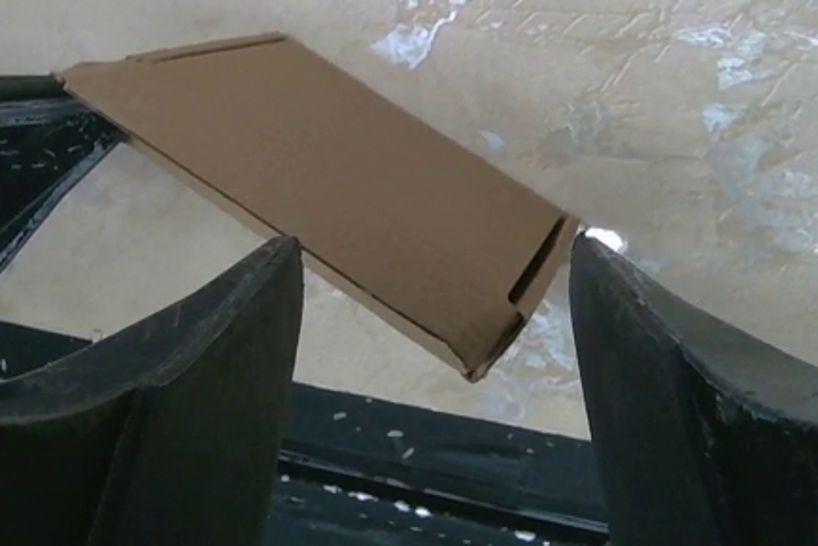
[request] whats the distance gripper tips -> the thin brown cardboard paper box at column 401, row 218
Give it in millimeters. A rough figure will do.
[reply] approx. 64 mm
